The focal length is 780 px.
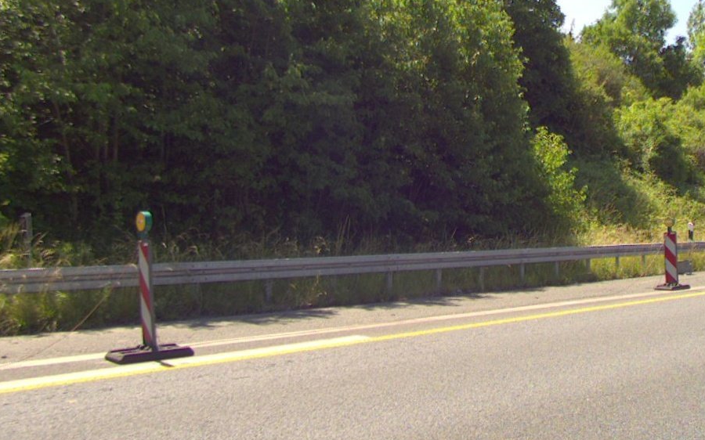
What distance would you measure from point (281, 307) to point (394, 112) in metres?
6.46

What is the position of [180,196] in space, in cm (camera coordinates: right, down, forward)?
(-343, -45, 1599)

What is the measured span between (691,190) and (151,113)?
2243cm

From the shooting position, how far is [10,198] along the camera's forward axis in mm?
14573

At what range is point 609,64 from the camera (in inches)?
1416

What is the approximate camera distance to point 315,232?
19011mm

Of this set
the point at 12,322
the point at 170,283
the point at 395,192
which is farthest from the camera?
the point at 395,192

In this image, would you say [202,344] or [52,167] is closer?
[202,344]

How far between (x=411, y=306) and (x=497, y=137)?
8.25 metres

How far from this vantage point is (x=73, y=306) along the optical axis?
35.9ft

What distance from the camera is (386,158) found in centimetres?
1879

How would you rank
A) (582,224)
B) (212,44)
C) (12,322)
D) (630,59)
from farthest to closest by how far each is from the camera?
(630,59) > (582,224) > (212,44) > (12,322)

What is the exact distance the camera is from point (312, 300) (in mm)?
13220

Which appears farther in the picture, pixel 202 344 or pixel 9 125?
pixel 9 125

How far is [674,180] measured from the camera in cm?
3067

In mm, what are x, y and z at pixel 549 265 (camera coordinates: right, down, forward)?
(4660, 1019, 17998)

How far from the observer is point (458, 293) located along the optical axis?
49.4 ft

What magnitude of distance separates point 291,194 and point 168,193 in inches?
126

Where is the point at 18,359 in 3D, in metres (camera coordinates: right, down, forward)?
(-3.35, 1.36, 8.16)

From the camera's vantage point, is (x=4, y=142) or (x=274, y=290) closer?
(x=274, y=290)

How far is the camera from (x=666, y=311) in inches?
456

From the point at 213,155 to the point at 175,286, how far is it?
5.36 meters

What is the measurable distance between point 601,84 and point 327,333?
24384mm
